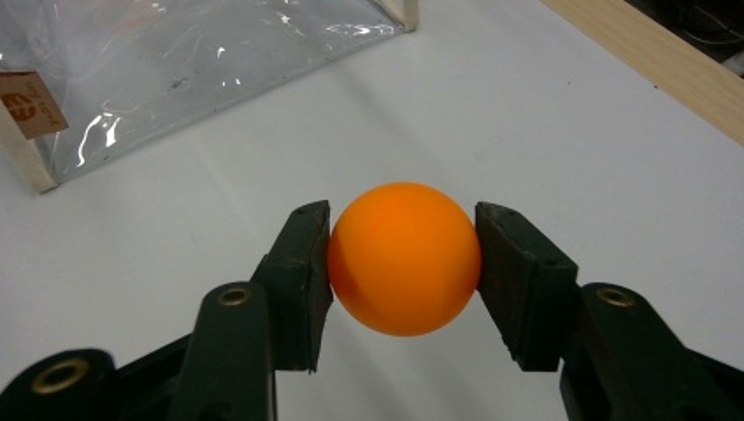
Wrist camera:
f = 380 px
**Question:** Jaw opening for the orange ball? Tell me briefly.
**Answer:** Looks like 1.3 inches.

